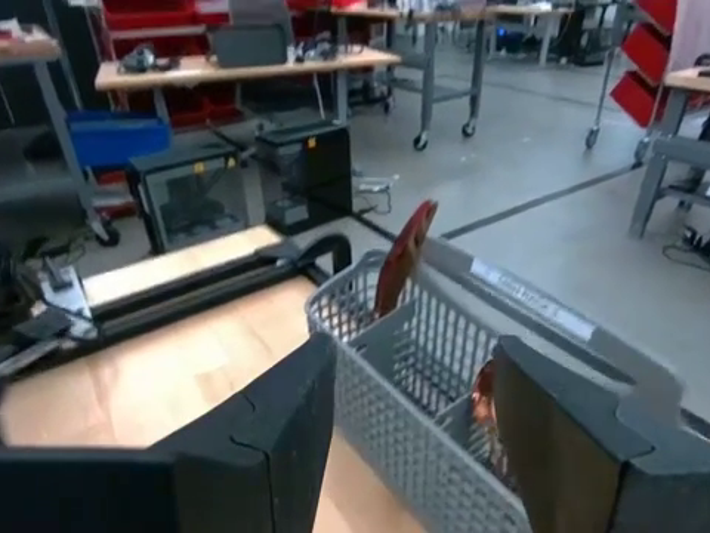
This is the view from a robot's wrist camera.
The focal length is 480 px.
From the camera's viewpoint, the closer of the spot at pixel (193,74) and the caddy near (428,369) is the caddy near (428,369).
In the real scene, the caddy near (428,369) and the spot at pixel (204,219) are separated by seven feet, point to point.
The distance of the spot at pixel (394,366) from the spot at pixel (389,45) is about fourteen feet.
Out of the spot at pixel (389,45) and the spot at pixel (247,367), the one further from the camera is the spot at pixel (389,45).
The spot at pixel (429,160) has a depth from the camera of twelve feet.
